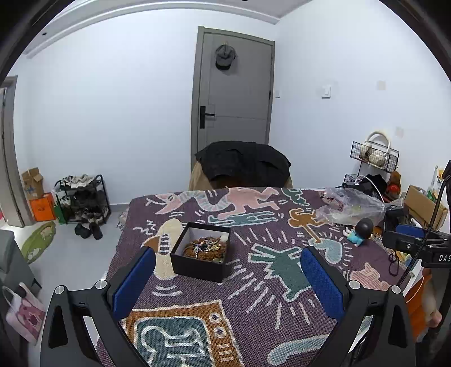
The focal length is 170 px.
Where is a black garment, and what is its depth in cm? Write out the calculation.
Pixel: (254, 165)
Edges: (196, 159), (289, 168)
Size in pixels = √((289 − 196)² + (168 − 159)²) = 93 px
Actual size ≈ 47.5 cm
Distance = focal length × actual size ÷ size in pixels = 170 × 47.5 ÷ 93 = 86.8 cm
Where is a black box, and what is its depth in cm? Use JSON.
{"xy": [201, 269], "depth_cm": 30.5}
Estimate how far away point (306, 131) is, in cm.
128.3
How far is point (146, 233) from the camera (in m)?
0.432
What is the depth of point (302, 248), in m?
0.416
